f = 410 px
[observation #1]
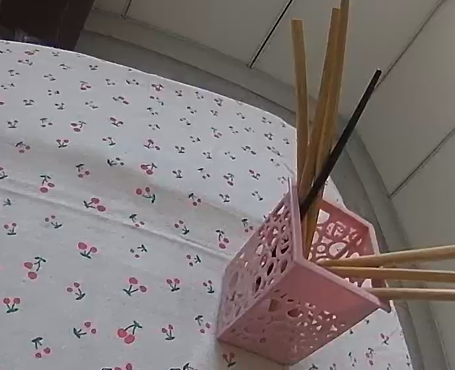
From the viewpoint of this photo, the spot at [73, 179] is 31 cm away.
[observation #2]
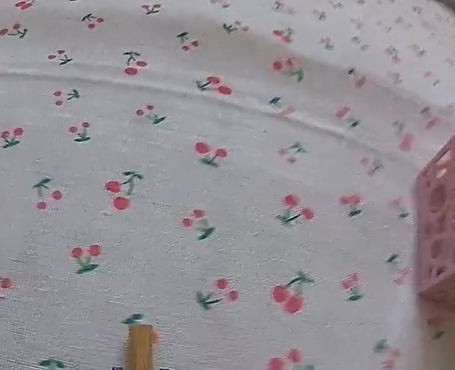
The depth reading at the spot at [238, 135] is 18 cm.
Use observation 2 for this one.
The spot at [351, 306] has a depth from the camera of 15 cm.
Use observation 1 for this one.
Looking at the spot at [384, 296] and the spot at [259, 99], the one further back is the spot at [259, 99].
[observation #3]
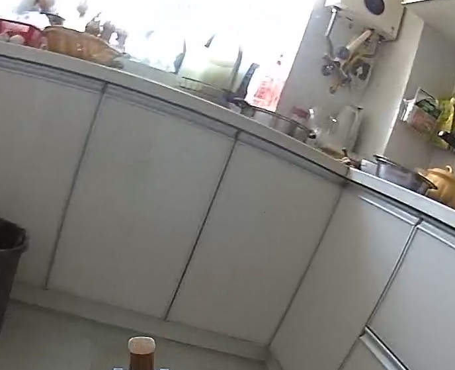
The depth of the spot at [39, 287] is 113 cm.
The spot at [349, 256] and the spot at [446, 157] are 77 cm apart.
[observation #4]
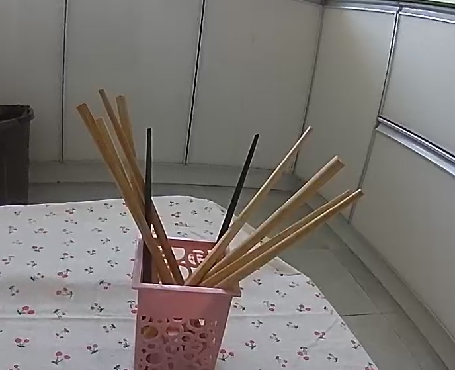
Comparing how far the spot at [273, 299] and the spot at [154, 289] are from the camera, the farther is the spot at [273, 299].
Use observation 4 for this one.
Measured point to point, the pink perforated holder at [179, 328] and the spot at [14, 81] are 107 cm apart.
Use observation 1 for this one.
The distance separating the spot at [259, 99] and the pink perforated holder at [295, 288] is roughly 113 cm.
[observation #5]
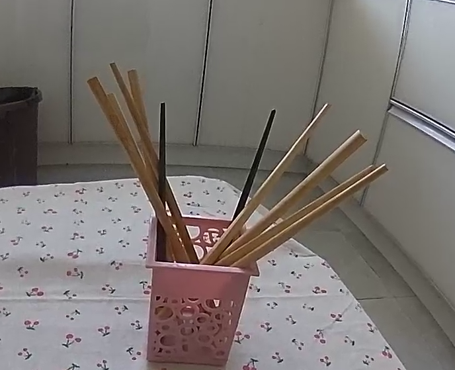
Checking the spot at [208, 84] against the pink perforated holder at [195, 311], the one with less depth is the pink perforated holder at [195, 311].
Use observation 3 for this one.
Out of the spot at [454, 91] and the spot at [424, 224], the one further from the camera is the spot at [454, 91].
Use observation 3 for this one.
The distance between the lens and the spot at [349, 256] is 118 cm.
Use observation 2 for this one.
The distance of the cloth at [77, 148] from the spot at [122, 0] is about 12 cm.
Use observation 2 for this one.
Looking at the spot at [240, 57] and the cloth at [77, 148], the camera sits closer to the cloth at [77, 148].
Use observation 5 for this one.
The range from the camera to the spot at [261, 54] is 128 cm.
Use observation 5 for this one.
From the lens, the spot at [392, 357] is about 36 cm away.
